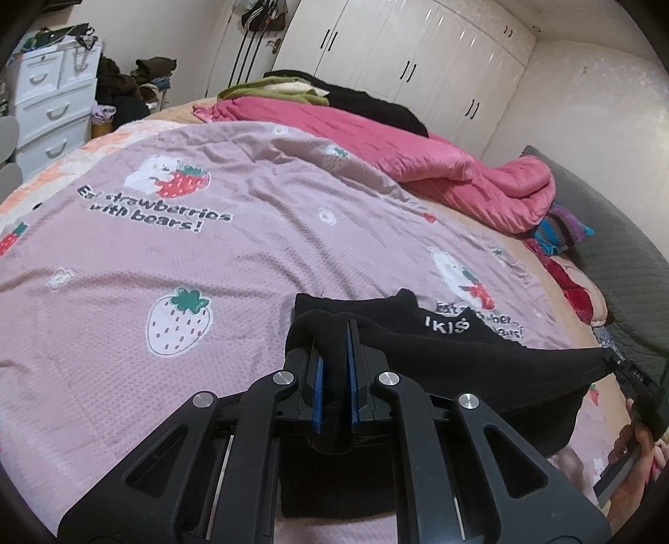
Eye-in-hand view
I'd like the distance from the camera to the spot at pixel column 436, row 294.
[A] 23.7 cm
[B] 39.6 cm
[B] 39.6 cm
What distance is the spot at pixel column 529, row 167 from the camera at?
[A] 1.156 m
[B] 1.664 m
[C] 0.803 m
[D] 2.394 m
[A] 1.156 m
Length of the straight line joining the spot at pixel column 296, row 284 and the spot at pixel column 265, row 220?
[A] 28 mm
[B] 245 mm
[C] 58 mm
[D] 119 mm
[D] 119 mm
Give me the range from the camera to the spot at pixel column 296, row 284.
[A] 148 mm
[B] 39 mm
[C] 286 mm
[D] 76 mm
[C] 286 mm
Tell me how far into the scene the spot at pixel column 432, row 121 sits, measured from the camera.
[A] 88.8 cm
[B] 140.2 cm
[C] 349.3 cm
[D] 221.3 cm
[D] 221.3 cm
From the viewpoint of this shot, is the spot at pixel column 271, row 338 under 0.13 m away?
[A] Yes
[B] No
[B] No
